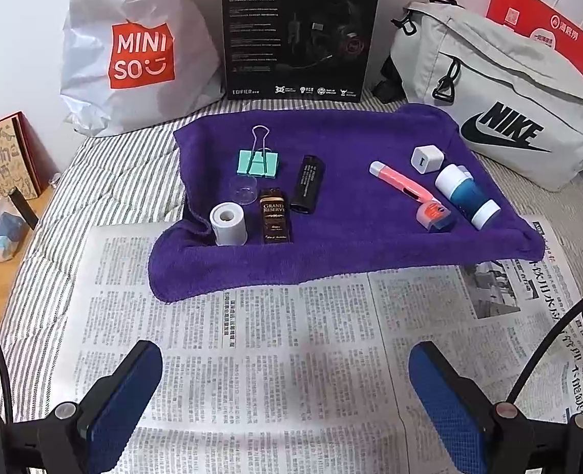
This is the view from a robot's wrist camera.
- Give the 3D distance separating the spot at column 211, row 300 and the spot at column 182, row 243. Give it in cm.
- 5.2 cm.
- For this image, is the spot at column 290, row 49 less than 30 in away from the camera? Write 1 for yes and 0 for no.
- 1
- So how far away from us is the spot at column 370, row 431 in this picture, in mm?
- 181 mm.
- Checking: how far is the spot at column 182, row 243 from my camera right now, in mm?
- 233 mm.
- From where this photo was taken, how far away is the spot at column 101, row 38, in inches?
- 11.1 in.
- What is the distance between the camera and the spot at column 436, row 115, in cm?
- 38.1 cm.
